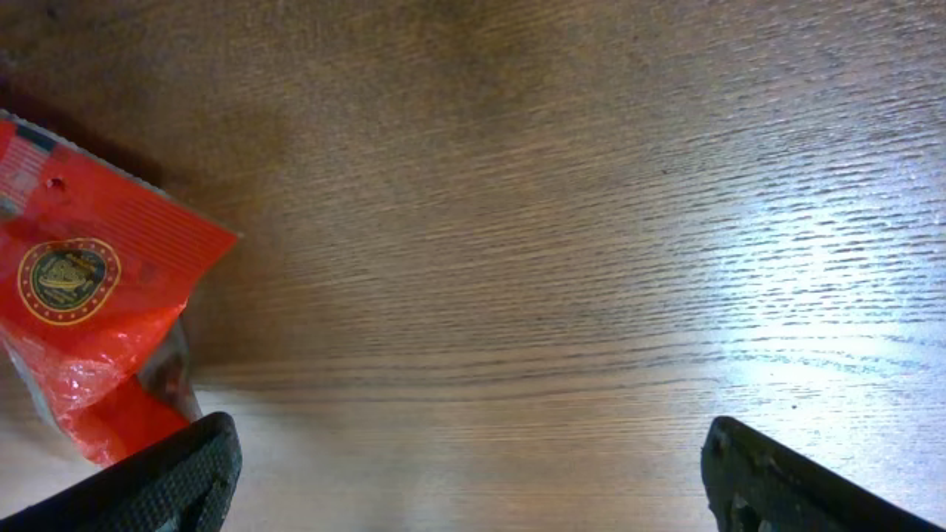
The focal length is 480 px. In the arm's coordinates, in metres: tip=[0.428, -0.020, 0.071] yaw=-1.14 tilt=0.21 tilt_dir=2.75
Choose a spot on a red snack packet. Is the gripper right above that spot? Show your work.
Red snack packet: at (110, 251)
Spot straight below the gripper: (507, 243)
Gap right in the image ≈ -0.129 m
Gap up in the image ≈ -0.001 m
Image right, in the arm's axes = (cos(yaw), sin(yaw)) = (cos(-1.14), sin(-1.14)) = (0.418, -0.909)
Image up, in the arm's axes = (-sin(yaw), cos(yaw)) = (0.909, 0.418)
Move = gap right × image right + gap up × image up = -0.129 × (0.418, -0.909) + (-0.001) × (0.909, 0.418) = (-0.055, 0.117) m
New position = tip + move = (0.428, -0.020) + (-0.055, 0.117) = (0.373, 0.097) m
Length of the move = √((-0.055)² + 0.117²) = 0.129 m
Lined up (within 0.02 m)? 0.129 ≥ 0.02, so no
